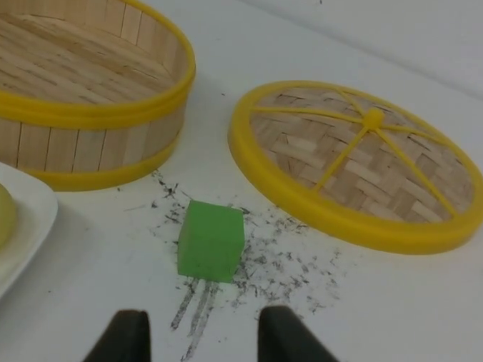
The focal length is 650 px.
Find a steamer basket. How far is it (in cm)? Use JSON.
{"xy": [44, 67], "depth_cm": 51.7}
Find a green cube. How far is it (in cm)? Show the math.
Location: (212, 238)
Opposite edges: (204, 278), (219, 205)
Size in the image = √((219 - 204)² + (278 - 205)²) = 75 px
Actual size ≈ 4.6 cm
Distance from the camera = focal length · actual size / size in the image = 650 · 4.6 / 75 = 39.9 cm
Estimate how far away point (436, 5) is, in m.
0.712
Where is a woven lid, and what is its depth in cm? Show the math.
Location: (359, 168)
Opposite edges: (234, 114), (482, 221)
Size in the image = √((482 - 234)² + (221 - 114)²) = 270 px
Actual size ≈ 20.9 cm
Distance from the camera = focal length · actual size / size in the image = 650 · 20.9 / 270 = 50.3 cm
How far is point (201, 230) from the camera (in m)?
0.391
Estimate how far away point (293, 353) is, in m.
0.096
